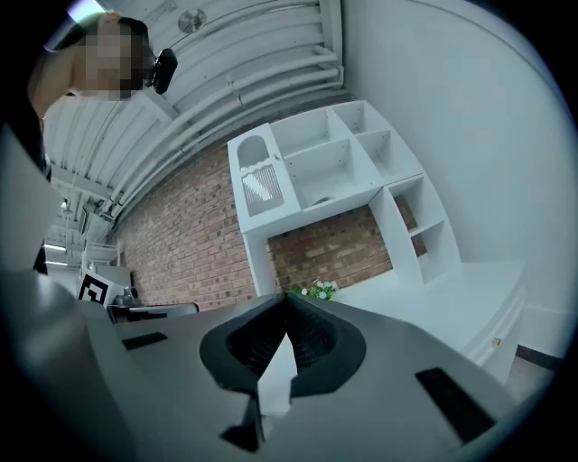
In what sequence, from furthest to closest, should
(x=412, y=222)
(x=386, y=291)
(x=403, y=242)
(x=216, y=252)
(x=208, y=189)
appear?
(x=208, y=189) > (x=216, y=252) > (x=412, y=222) > (x=386, y=291) > (x=403, y=242)

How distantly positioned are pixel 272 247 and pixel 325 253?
354 mm

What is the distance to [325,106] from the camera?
1.105 meters

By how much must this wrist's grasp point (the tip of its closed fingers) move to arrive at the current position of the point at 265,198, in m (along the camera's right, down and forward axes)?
(-0.109, -0.194, 0.536)

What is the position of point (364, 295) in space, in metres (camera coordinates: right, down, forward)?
(0.417, 0.379, 0.662)

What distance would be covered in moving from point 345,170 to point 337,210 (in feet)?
1.100

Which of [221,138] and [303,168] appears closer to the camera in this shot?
[303,168]

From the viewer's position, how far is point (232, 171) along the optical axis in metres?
0.710

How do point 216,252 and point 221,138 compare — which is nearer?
point 216,252

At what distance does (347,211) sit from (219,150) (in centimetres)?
139.3

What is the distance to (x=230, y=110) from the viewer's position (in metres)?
1.004

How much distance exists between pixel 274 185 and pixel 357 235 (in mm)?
599

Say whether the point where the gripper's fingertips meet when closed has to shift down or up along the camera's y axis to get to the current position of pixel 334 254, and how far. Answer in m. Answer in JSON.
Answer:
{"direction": "down", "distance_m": 0.117}

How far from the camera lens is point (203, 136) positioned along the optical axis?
3.744ft

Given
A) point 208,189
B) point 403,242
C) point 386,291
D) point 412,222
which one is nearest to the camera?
point 403,242

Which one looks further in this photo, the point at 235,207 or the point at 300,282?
the point at 235,207

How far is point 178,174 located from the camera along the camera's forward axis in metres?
1.315

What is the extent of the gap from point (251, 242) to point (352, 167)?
728 millimetres

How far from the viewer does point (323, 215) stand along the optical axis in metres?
0.748

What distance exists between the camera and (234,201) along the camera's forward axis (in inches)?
41.23

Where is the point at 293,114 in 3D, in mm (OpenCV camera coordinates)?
(41, -1165, 1148)

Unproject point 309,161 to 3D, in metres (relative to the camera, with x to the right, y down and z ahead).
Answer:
(0.114, -0.391, 0.751)

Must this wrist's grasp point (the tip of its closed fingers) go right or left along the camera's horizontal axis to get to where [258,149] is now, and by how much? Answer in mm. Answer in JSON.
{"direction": "left", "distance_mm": 186}

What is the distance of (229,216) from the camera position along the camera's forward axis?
102.8 centimetres

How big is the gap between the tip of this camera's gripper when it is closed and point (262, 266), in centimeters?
62.8

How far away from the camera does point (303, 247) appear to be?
0.873 meters

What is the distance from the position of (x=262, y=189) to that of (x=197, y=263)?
887 mm
